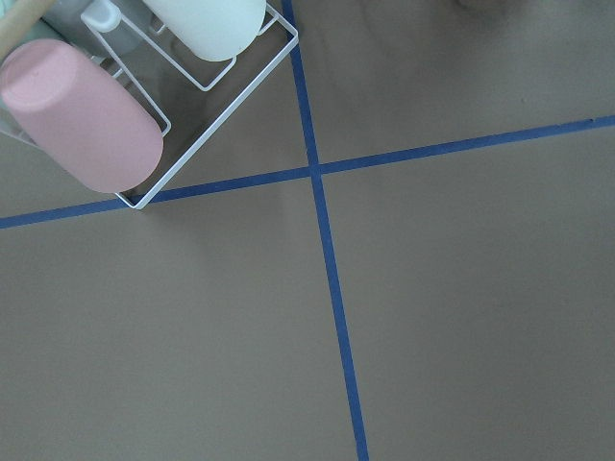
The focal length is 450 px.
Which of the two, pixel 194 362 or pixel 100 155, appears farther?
pixel 194 362

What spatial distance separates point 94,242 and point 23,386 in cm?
14.9

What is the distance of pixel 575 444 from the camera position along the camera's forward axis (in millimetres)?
400

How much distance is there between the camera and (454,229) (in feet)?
1.363

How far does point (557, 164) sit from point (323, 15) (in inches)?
10.36

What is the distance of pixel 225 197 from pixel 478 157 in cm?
24.0

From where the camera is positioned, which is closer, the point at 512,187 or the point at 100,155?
the point at 100,155

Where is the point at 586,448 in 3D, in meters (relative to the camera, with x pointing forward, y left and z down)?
(0.399, -0.251, 0.194)

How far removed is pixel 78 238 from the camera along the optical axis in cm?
42.2

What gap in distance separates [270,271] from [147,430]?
7.24 inches

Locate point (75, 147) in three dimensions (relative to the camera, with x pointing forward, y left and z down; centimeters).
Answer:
(29.8, 15.5, -5.7)

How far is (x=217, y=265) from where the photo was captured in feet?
1.371

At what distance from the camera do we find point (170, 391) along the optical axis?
0.411m

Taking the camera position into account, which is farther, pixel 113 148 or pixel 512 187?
pixel 512 187

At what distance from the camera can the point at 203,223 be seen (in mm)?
421

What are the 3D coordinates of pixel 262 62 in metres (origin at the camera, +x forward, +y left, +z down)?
(0.429, 0.043, -0.164)

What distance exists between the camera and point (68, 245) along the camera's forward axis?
0.422 metres

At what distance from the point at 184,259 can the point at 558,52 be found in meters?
0.405

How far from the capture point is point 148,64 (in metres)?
0.431

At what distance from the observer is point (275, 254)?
0.418 m

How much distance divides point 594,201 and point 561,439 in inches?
8.64
